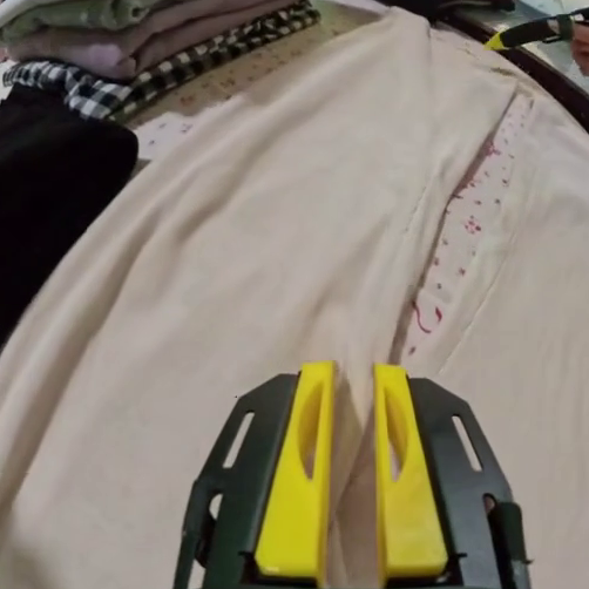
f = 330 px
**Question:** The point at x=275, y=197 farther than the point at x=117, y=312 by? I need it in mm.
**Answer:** 46

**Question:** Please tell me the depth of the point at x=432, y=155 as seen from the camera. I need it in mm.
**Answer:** 308

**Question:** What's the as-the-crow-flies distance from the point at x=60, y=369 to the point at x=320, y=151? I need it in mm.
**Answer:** 277

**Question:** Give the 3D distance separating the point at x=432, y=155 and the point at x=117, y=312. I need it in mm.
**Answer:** 314

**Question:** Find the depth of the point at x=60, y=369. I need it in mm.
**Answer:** 206

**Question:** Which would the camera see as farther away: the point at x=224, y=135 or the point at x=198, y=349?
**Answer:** point at x=224, y=135

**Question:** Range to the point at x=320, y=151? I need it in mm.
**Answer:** 299

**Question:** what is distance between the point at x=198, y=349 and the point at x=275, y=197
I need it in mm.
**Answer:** 135

